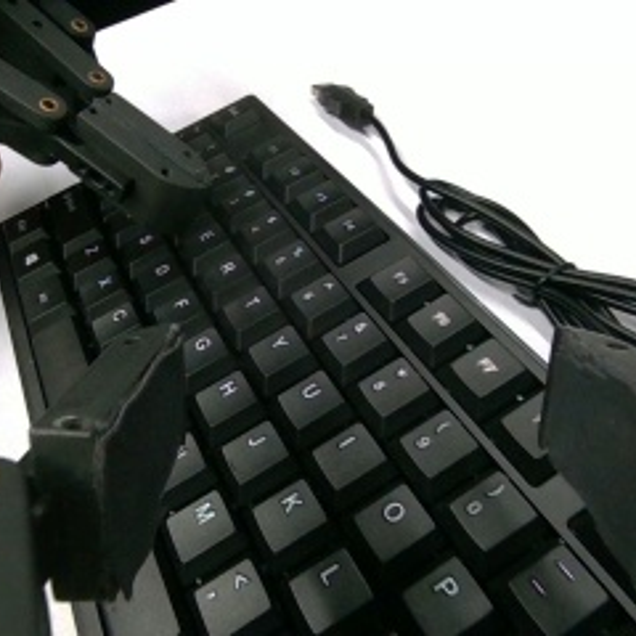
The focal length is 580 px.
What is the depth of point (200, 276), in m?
0.189
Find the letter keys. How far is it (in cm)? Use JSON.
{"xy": [316, 398], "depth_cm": 15.0}
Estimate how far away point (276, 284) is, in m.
0.179
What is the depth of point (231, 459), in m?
0.144
